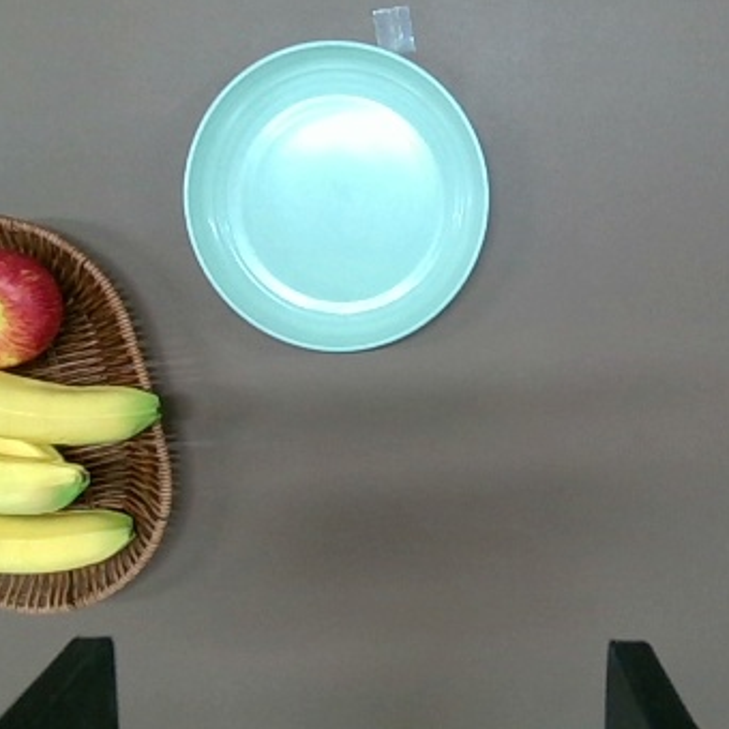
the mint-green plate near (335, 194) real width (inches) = 7.7
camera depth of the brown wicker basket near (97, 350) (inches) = 22.3
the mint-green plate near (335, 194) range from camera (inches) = 21.7
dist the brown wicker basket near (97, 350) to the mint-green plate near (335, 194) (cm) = 19.5
